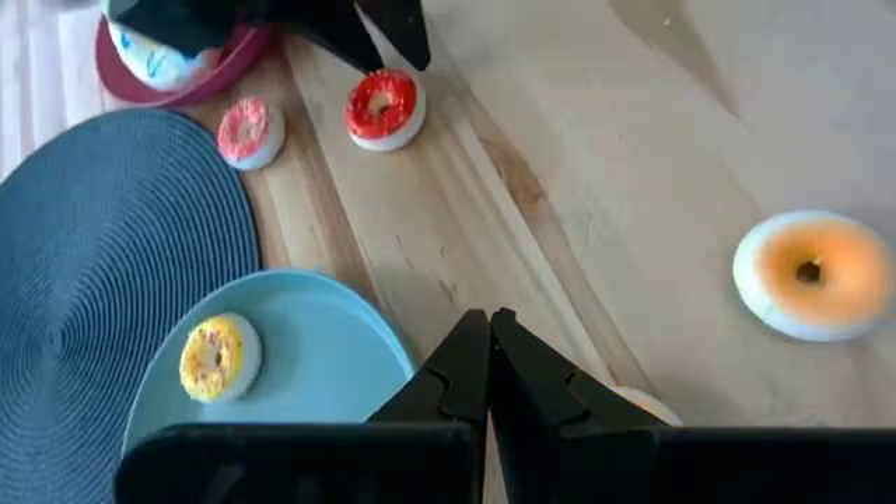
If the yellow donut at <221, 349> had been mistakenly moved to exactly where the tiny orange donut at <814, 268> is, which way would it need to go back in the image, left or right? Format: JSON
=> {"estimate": "left"}
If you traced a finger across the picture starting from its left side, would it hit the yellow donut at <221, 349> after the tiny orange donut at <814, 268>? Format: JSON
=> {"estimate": "no"}
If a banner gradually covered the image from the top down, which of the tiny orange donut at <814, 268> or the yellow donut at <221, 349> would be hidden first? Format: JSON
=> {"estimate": "the tiny orange donut"}
